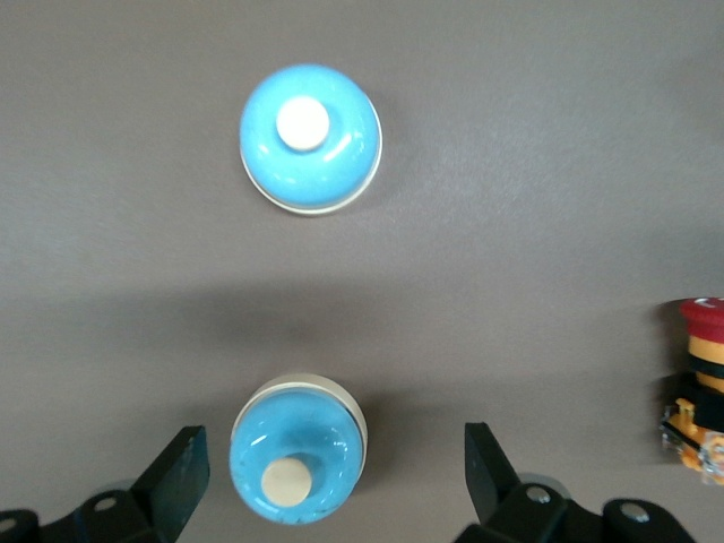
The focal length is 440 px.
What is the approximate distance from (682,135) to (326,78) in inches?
6.57

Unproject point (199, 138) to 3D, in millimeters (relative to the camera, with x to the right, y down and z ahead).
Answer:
(-79, -64, 208)

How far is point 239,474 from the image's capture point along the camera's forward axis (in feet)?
0.602

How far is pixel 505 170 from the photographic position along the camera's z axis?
205 mm

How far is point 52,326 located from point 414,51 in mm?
220

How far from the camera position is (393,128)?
0.674ft

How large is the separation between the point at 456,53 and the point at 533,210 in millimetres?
82

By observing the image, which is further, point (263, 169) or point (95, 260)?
point (95, 260)

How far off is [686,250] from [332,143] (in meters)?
0.173

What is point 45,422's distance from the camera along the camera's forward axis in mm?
218

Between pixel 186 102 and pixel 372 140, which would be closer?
pixel 372 140

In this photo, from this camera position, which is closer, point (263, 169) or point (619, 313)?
point (263, 169)

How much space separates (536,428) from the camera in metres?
0.213

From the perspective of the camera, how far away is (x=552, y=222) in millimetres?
206

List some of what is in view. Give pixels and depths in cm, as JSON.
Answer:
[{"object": "blue bell", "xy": [298, 449], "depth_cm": 18.0}]

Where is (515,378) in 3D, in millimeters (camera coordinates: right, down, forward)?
(73, 51, 211)

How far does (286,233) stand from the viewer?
0.688 feet

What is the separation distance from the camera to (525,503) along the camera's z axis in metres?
0.101
